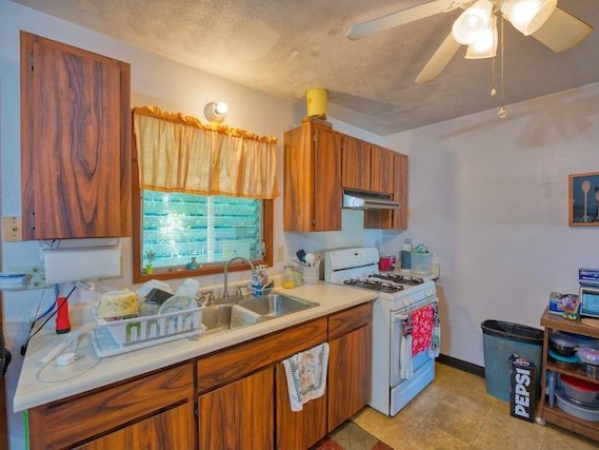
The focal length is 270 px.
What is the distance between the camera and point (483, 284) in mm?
2652

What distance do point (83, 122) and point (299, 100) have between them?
1682 mm

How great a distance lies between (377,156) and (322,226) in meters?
1.02

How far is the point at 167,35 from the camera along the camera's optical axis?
4.84 ft

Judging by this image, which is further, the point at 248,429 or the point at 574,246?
the point at 574,246

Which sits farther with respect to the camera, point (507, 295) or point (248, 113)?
point (507, 295)

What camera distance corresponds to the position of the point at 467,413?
216cm

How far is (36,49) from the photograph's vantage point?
1.06 m

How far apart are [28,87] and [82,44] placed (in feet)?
1.92

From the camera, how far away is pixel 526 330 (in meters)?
2.43

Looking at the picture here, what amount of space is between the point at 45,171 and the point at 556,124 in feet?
11.2

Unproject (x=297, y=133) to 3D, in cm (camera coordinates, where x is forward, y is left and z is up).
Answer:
(220, 2, 74)

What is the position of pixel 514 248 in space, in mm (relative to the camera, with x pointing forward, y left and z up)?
(2493, -1891, -205)

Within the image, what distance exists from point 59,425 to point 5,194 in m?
1.08

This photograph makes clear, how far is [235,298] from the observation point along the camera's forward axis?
1.90 metres

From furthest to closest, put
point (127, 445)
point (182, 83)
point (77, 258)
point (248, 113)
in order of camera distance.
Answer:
1. point (248, 113)
2. point (182, 83)
3. point (77, 258)
4. point (127, 445)

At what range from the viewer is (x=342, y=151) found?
7.72ft

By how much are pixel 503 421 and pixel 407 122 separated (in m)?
2.68

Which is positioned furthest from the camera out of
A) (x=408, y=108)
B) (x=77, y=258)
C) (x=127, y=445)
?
(x=408, y=108)

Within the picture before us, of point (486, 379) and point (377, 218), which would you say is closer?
point (486, 379)

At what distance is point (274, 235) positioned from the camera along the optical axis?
2.27 metres

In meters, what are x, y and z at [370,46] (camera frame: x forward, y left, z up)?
(1.60, -0.41, 1.03)

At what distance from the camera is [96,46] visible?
1.47m
